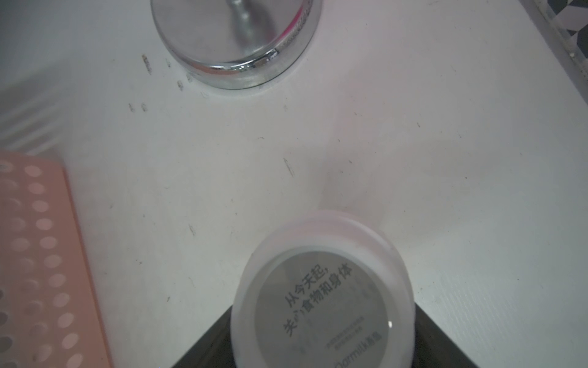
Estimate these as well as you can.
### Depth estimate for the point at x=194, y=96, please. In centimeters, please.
The camera is 18cm from the point at x=194, y=96.

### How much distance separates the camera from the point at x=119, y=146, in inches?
It's roughly 7in from the lens.

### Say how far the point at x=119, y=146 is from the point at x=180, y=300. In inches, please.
That's roughly 6in.

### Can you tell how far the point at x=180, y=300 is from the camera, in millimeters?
Approximately 169mm.

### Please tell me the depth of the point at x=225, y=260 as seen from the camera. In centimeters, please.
About 17cm.

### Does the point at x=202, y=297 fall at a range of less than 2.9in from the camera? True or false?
False

